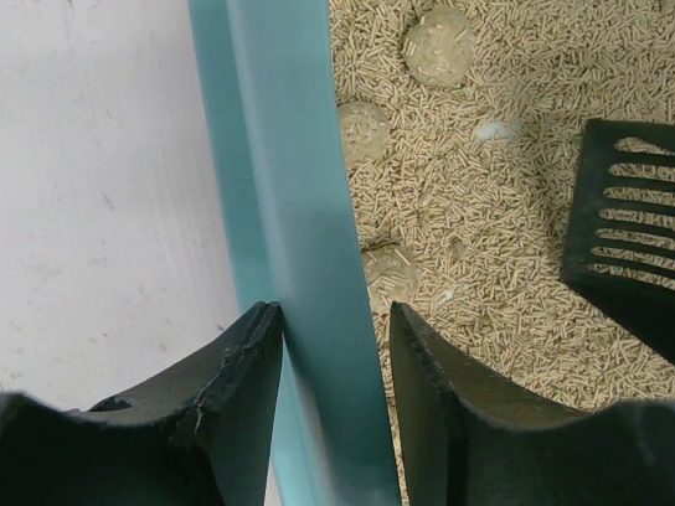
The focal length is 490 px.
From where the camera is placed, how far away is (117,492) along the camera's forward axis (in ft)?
0.16

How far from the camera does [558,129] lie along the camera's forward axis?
0.783 ft

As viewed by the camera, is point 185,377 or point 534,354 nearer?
point 185,377

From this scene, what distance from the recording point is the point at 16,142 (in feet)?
0.81

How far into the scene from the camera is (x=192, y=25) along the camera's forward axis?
0.24 m

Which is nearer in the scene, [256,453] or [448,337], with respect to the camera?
[256,453]

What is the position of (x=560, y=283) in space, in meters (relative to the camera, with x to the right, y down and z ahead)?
(0.114, 0.016, 0.249)

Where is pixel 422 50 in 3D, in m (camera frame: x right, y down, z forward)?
(0.037, -0.089, 0.212)

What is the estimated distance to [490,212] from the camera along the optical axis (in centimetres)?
24.6

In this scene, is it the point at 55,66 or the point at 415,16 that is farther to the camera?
the point at 55,66

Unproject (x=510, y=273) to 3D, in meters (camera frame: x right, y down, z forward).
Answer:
(0.090, 0.011, 0.252)

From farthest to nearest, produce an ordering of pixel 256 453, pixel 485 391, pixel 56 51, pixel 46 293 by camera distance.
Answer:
1. pixel 46 293
2. pixel 56 51
3. pixel 256 453
4. pixel 485 391

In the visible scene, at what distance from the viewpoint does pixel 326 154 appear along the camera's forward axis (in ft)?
0.33

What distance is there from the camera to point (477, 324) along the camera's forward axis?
0.844ft

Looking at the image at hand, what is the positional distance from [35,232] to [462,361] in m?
0.25

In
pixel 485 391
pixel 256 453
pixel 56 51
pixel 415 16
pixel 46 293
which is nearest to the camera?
pixel 485 391

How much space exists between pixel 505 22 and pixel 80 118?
0.21 metres

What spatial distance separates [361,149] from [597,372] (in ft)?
0.56

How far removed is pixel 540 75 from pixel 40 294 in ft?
0.93

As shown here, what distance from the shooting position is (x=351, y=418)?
0.11 meters

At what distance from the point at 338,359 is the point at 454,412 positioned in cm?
4.1

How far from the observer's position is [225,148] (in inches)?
9.66

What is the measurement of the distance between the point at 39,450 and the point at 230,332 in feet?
0.26
